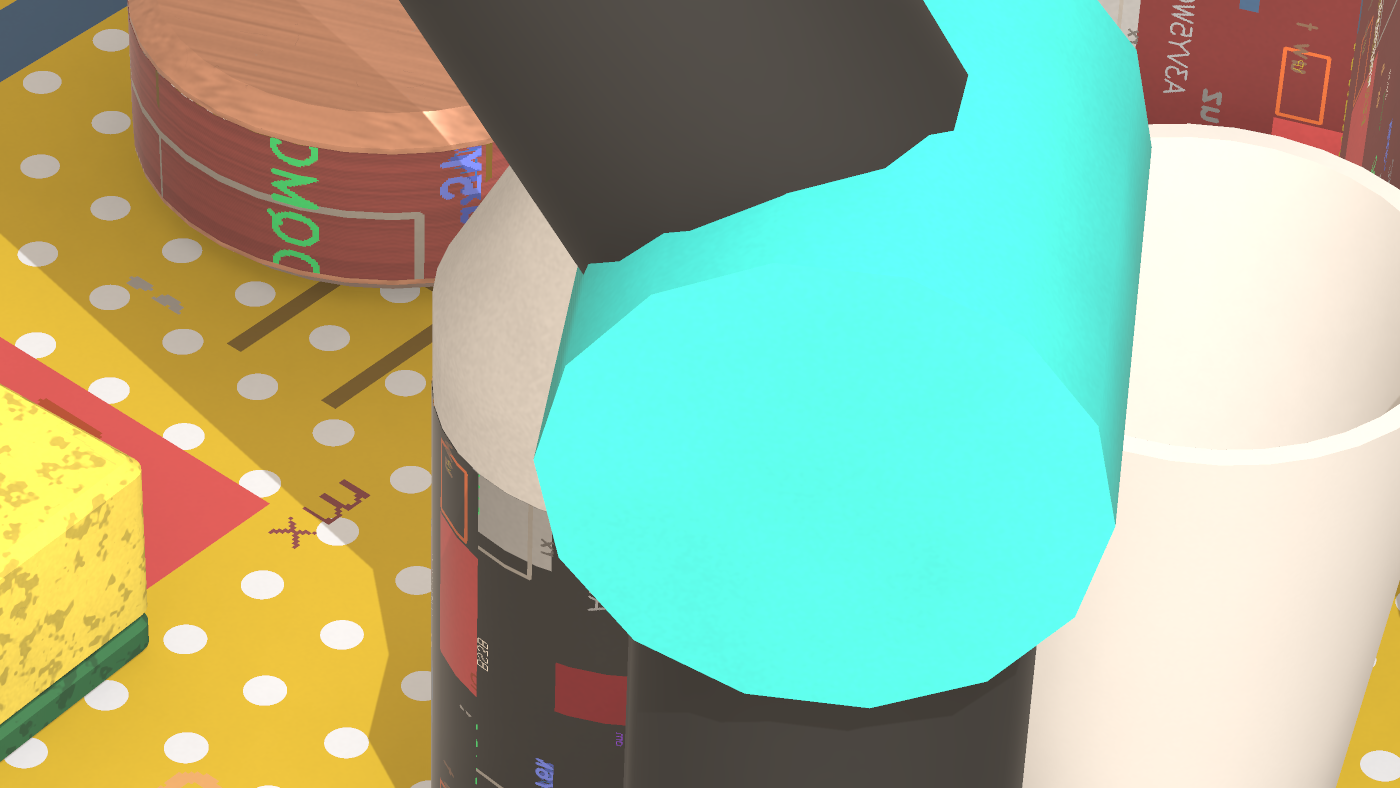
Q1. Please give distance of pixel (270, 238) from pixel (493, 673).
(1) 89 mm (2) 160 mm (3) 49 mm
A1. 2

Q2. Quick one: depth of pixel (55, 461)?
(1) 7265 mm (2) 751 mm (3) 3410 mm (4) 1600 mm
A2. 2

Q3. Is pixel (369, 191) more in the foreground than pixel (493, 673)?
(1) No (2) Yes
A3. 1

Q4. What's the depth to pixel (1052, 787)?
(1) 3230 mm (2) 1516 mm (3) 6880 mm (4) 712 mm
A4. 4

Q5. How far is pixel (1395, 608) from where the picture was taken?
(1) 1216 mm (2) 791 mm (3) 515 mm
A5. 2

